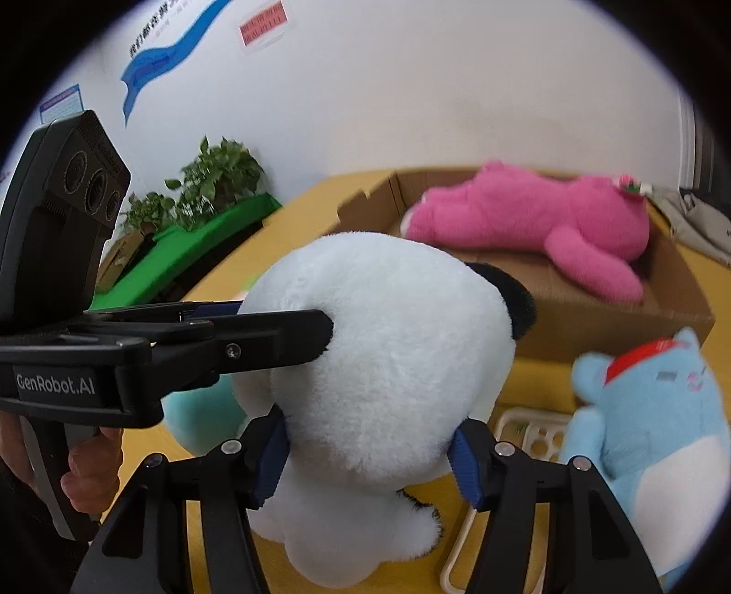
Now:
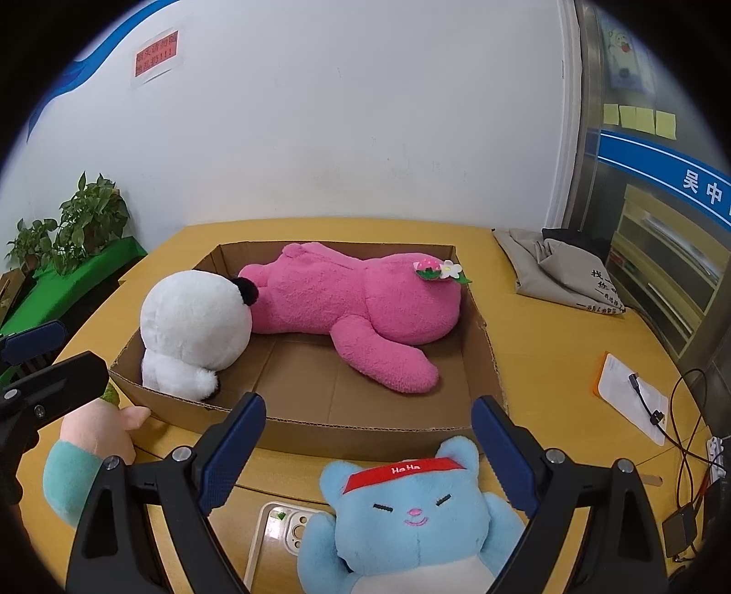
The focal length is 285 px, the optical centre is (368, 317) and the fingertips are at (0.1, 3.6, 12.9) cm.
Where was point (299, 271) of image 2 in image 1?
[508, 181]
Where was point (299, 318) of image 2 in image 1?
[514, 225]
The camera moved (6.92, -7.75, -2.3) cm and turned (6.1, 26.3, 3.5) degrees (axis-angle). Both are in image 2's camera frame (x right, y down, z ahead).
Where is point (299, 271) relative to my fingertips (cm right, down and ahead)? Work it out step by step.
Same point in image 1: (508, 181)
Lens distortion: too large to triangulate
Estimated depth ≈ 35.4 cm
Right of the camera ≈ -8.7 cm
Down from the camera ≈ -5.9 cm
From the fingertips = (right, down, depth) - fingertips = (-8.7, -5.9, 35.4) - (0.1, 3.6, 12.9) = (-8.8, -9.5, 22.5) cm
Between the fingers? no
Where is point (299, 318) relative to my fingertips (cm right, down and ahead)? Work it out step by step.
Same point in image 1: (514, 225)
Lens distortion: too large to triangulate
Estimated depth ≈ 35.7 cm
Right of the camera ≈ -8.8 cm
Down from the camera ≈ 0.2 cm
From the fingertips = (right, down, depth) - fingertips = (-8.8, 0.2, 35.7) - (0.1, 3.6, 12.9) = (-8.9, -3.4, 22.8) cm
Between the fingers? no
